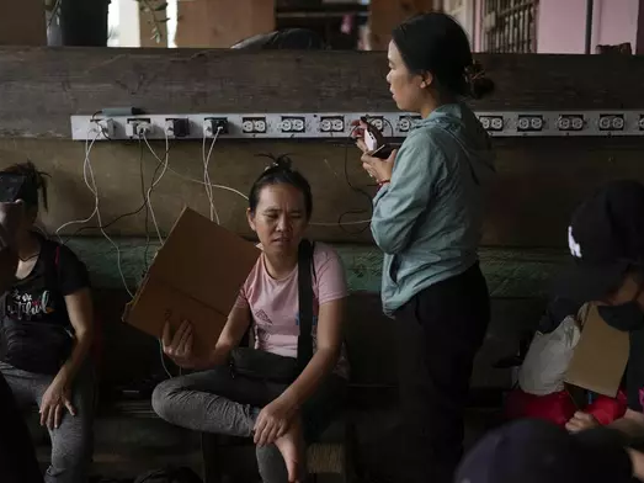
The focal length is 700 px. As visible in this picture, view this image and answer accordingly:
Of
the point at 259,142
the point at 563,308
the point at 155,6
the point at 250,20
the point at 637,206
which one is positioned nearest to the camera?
the point at 637,206

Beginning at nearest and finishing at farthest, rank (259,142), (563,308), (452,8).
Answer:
1. (563,308)
2. (259,142)
3. (452,8)

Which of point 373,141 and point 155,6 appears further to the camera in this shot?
point 155,6

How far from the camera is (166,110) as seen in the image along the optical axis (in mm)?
2142

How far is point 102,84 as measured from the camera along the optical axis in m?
2.13

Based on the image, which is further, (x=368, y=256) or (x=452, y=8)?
(x=452, y=8)

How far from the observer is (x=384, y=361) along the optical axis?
231cm

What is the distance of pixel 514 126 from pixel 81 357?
56.7 inches

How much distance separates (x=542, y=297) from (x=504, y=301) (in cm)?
12

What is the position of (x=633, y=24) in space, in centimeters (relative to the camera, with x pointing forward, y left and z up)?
(248, -109, 76)

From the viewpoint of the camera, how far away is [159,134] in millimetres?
2129

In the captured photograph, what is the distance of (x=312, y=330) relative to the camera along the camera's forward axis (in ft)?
6.09

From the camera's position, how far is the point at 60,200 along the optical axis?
7.26 ft

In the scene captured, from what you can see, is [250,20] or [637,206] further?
[250,20]

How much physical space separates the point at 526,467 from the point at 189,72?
1.70m

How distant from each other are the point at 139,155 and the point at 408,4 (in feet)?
9.59

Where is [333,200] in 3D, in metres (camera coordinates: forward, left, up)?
(2.22, -0.03, 0.13)

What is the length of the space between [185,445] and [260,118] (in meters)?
1.03

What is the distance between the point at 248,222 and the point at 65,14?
88 centimetres

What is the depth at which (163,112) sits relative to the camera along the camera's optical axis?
2.14 meters

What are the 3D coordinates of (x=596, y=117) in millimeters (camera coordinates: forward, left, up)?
(2159, -838, 378)

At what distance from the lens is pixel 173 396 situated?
1.81 meters

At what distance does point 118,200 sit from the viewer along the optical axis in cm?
222
